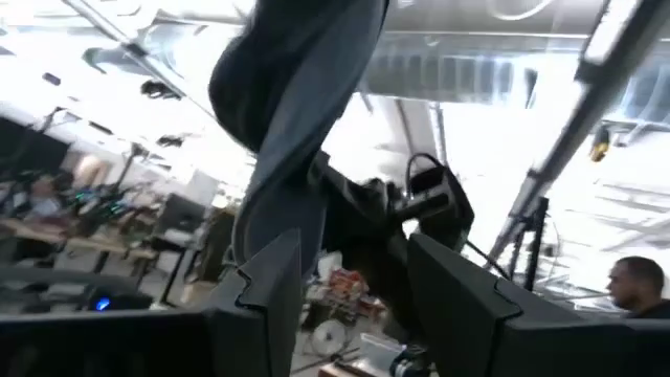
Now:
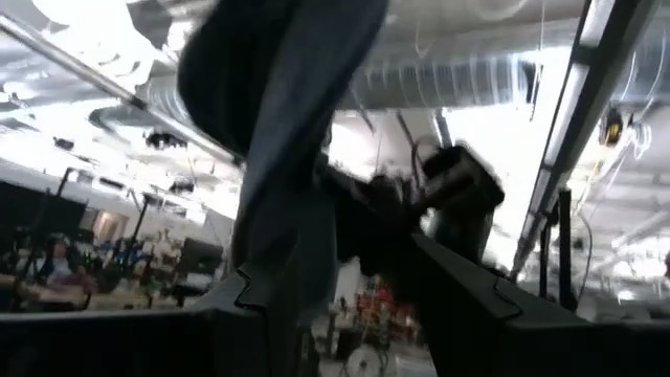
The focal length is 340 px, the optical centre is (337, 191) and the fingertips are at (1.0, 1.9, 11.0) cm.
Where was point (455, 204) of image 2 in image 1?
[431, 218]
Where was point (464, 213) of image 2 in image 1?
[438, 228]
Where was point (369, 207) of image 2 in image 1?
[357, 208]
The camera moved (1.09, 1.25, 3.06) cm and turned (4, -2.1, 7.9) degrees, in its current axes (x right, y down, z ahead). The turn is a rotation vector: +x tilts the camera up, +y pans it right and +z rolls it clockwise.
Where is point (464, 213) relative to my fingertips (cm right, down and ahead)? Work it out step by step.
Same point in image 1: (438, 228)
Lens distortion: small, but the parallax is too slight for a reliable depth
Depth by eye ≈ 26.3 cm
Right of the camera = (x − centre x) × depth ÷ focal length = (464 − 337) × 26.3 ÷ 340 = 9.8 cm
Down from the camera = (y − centre y) × depth ÷ focal length = (213 − 191) × 26.3 ÷ 340 = 1.7 cm
From the fingertips = (right, down, depth) − fingertips = (9.8, 1.7, 26.3) − (1.0, 1.9, 11.0) = (8.8, -0.2, 15.3) cm
Would the fingertips close on that exact spot? no
